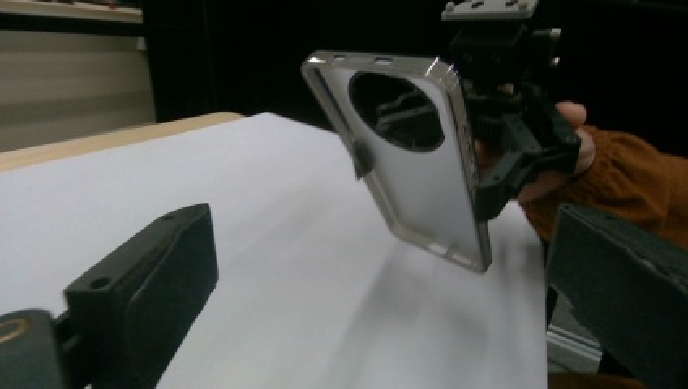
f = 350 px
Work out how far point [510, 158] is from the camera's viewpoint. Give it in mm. 184 mm.
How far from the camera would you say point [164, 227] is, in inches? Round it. 3 in.
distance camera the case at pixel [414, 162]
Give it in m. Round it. 0.19 m.
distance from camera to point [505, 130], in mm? 215 mm.
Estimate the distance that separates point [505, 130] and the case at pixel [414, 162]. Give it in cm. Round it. 7 cm.
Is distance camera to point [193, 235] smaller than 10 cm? Yep.
